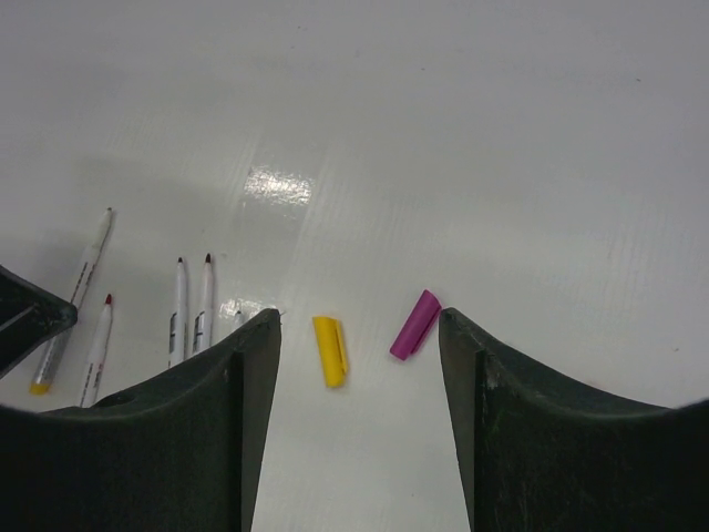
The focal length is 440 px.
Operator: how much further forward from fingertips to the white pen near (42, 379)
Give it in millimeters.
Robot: Roughly 38mm.
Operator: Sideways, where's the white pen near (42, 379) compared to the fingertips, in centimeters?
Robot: 20.5cm left.
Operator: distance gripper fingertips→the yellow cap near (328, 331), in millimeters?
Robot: Roughly 109mm.
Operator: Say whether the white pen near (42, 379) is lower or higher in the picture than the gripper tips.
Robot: Lower.
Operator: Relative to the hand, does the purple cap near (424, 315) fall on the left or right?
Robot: Right.
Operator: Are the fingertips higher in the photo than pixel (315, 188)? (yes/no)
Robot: No.
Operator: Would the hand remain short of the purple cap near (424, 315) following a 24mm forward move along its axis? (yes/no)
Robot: Yes.
